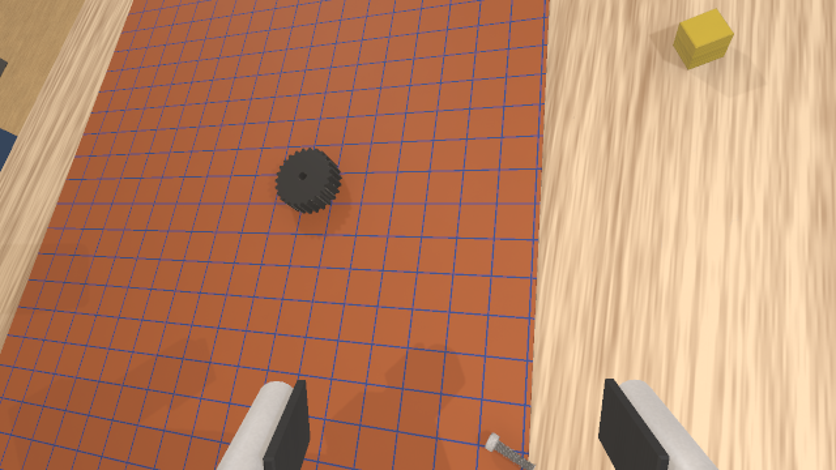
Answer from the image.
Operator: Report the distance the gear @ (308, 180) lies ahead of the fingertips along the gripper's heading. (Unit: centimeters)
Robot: Roughly 16.2 centimeters ahead of the tips.
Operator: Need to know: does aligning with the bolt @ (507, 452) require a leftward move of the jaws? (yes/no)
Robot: No.
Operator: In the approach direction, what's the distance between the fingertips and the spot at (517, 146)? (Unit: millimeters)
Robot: Approximately 149 millimeters.
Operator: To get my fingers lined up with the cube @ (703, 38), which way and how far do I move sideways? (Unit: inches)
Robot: That's 5.1 inches right.
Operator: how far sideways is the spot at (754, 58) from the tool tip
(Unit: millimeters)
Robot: 160 millimeters right, approximately.
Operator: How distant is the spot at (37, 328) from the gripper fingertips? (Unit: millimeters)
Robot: The fingertips are 335 millimeters from the spot at (37, 328).
